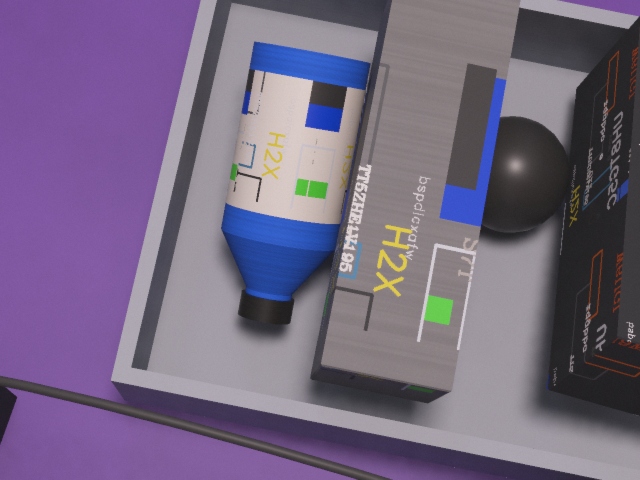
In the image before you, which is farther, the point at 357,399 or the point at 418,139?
the point at 357,399

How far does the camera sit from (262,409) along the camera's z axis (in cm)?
73.1

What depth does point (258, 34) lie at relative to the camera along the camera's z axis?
86.0 centimetres

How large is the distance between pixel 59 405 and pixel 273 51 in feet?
0.777

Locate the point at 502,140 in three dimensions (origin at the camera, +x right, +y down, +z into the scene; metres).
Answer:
(0.101, -0.055, 0.782)

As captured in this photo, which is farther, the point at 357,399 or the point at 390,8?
the point at 357,399

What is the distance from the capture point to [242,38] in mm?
859

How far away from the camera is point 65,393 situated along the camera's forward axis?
539mm

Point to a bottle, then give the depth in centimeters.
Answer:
(290, 171), 74.6 centimeters

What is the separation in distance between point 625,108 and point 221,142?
0.789 feet

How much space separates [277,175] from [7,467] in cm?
22.8

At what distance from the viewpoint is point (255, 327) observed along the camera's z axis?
815 millimetres

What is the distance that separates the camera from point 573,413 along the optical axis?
0.809 m

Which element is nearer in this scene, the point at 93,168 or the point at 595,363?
the point at 595,363

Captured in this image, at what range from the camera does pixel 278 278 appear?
765 millimetres

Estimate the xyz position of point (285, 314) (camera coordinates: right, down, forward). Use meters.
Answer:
(-0.019, 0.041, 0.777)

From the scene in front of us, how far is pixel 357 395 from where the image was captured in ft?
2.647

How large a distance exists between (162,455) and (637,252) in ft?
0.951
